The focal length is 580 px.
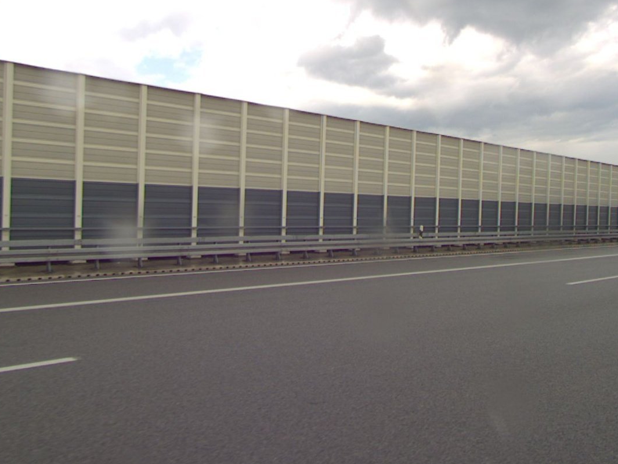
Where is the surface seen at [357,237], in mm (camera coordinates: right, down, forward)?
(2029, 235, 24683)

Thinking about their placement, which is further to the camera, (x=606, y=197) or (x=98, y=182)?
(x=606, y=197)

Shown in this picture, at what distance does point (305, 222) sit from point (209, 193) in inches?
184

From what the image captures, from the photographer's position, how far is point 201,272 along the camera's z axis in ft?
50.9

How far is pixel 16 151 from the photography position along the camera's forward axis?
15116mm

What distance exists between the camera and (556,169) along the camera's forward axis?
123ft

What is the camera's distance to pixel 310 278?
14.4 meters

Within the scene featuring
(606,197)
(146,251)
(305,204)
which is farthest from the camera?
(606,197)

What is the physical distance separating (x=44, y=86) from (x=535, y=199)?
2905 centimetres

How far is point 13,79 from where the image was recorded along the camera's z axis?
1496 centimetres

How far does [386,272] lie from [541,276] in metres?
3.96

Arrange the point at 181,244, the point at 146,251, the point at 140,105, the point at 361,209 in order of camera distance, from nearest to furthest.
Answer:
the point at 146,251
the point at 140,105
the point at 181,244
the point at 361,209

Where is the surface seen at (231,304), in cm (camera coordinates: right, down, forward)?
(-135, 119, 993)

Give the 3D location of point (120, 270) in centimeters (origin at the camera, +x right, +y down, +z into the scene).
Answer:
(-514, 100, 1538)

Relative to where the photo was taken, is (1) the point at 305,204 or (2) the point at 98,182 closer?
(2) the point at 98,182

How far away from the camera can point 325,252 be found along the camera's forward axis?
22919 mm

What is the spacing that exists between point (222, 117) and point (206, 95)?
93 cm

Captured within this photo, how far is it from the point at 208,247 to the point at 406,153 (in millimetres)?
12405

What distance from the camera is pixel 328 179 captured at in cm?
2349

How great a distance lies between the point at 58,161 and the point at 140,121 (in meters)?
2.85

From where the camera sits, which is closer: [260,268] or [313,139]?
[260,268]

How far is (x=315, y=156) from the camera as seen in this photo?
22957 millimetres

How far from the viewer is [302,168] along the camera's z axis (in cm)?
2245
